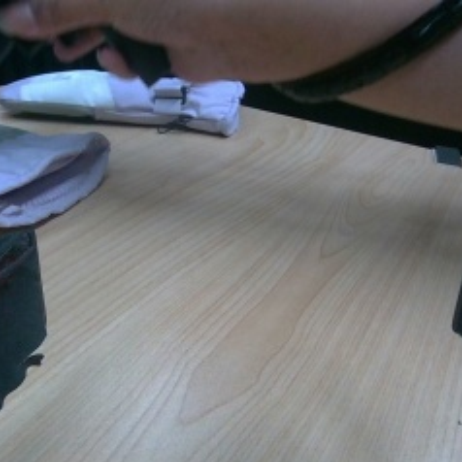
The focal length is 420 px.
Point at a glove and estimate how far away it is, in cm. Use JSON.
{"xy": [90, 94], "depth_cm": 40.5}
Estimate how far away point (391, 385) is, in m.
0.163
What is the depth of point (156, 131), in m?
0.413
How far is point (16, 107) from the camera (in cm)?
41.3
